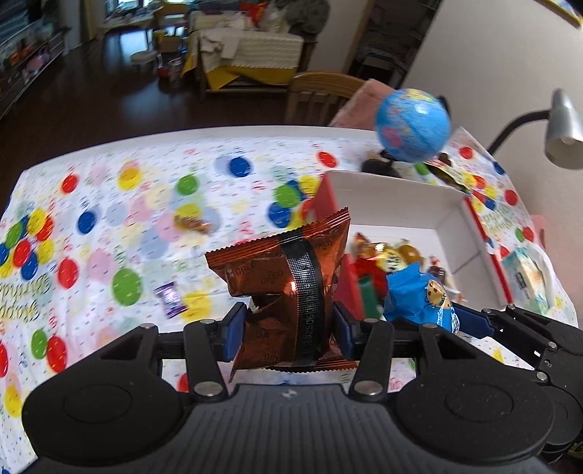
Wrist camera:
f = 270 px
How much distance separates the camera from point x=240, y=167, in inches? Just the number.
17.7

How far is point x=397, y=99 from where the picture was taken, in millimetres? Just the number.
369

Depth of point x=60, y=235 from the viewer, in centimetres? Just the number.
30.8

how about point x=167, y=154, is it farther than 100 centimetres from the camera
No

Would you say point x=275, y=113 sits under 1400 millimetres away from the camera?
No

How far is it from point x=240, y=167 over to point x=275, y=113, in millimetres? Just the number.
1574

